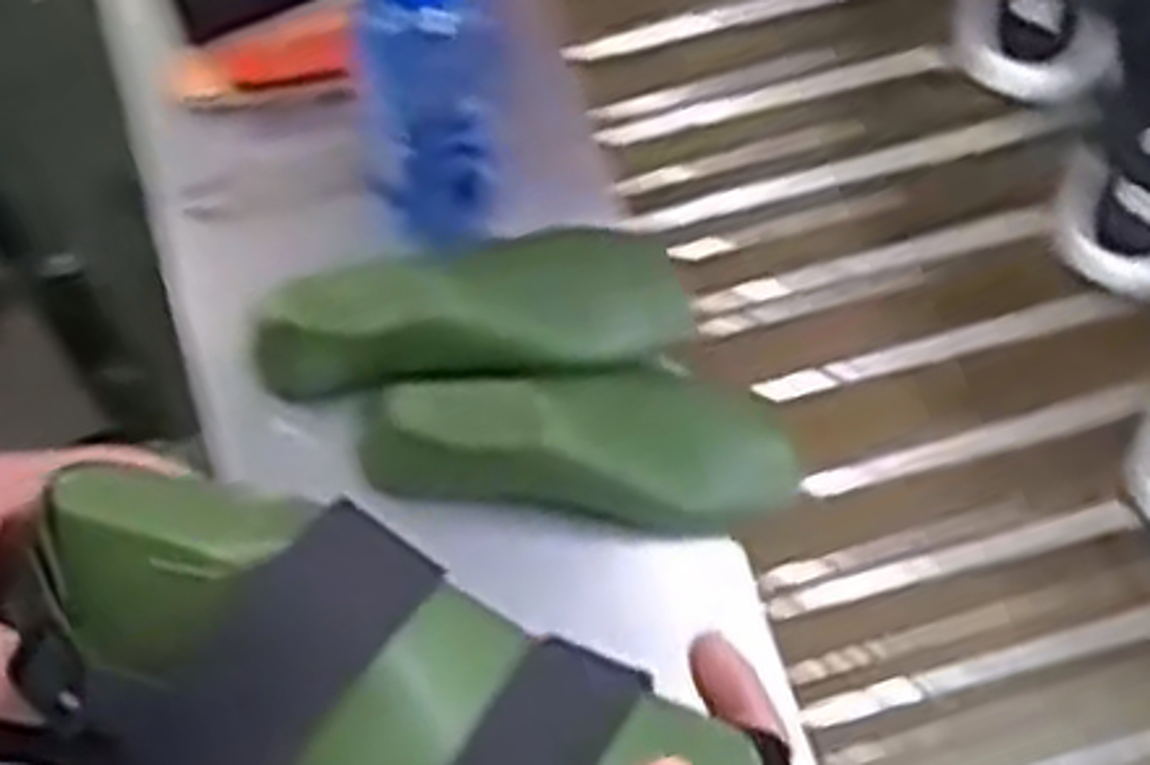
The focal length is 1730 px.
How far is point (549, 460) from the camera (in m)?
0.805
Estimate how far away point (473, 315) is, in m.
0.833
